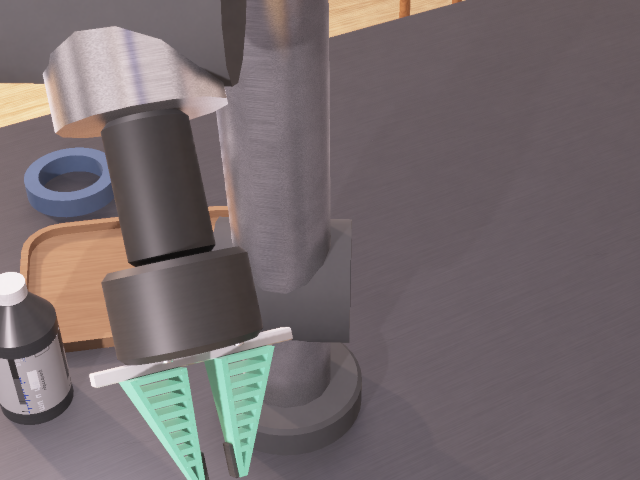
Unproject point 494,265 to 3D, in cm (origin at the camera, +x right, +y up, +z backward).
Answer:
(19.2, -2.8, -113.5)

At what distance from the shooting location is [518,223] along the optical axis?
1.19 meters

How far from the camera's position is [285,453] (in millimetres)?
926

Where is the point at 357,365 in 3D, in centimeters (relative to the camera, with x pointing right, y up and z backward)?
(3.5, -11.8, -97.3)

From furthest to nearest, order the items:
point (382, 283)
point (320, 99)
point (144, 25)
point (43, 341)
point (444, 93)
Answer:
point (444, 93) > point (382, 283) > point (43, 341) > point (320, 99) > point (144, 25)

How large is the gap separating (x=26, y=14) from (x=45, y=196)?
785 millimetres

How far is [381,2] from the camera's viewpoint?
3450mm

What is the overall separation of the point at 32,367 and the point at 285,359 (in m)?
0.23

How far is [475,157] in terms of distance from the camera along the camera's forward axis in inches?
51.05

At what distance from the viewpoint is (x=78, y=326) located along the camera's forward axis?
1.06m

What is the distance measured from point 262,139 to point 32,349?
0.34m

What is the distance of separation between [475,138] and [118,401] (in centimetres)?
59.5

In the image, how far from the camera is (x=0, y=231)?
1.19 m

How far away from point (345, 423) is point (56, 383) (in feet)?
0.88

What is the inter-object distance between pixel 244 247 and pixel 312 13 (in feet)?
0.75

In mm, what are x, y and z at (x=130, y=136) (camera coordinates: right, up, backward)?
(-85, 46, -461)

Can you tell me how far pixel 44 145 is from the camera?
1.32 metres

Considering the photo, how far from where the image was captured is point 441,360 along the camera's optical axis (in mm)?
1023

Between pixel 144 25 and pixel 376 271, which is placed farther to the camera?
pixel 376 271

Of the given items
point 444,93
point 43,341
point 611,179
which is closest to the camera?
point 43,341

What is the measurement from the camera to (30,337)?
90.2cm

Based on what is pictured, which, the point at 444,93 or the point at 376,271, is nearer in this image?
the point at 376,271

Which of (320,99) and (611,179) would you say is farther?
(611,179)
